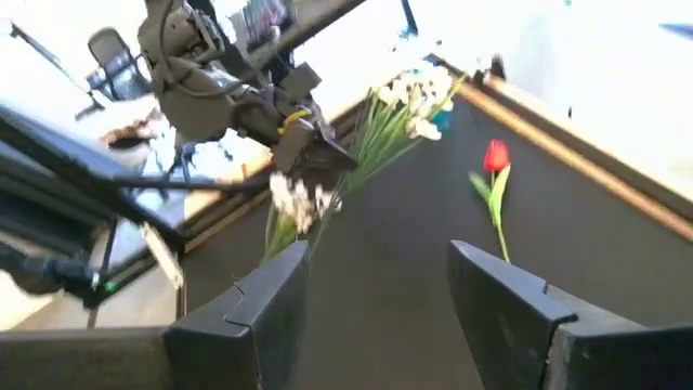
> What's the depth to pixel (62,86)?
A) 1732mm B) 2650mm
B)
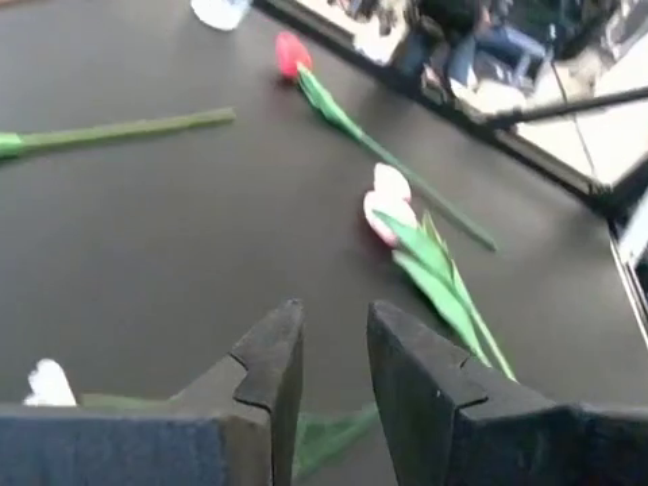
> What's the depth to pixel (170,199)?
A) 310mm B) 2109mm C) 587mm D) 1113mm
A)
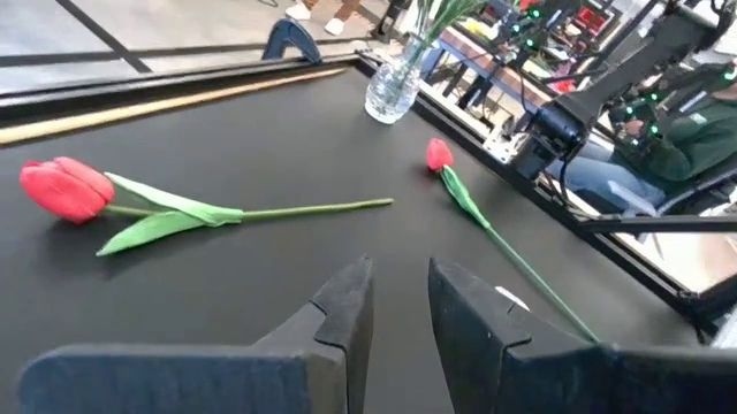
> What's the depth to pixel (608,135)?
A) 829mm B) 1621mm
B)
